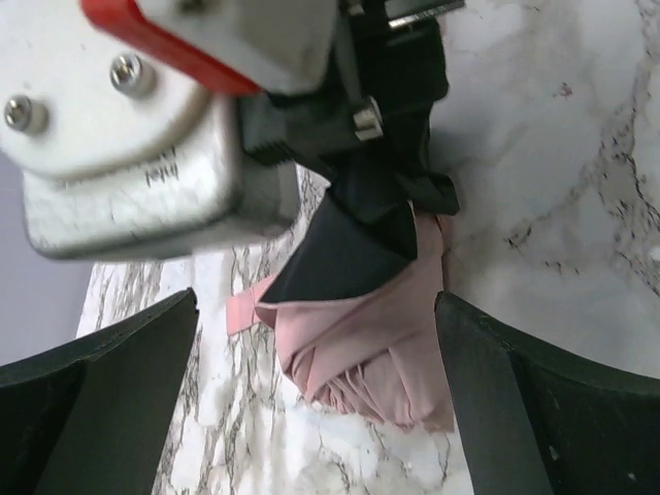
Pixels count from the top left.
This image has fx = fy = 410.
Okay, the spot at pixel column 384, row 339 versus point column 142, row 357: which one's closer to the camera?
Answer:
point column 142, row 357
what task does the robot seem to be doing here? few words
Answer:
handling a pink and black fabric item
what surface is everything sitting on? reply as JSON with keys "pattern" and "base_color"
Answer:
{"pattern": "marble", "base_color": "white"}
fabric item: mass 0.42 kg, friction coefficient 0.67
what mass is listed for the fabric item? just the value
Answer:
0.42 kg
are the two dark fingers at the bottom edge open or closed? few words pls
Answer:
open, wide apart
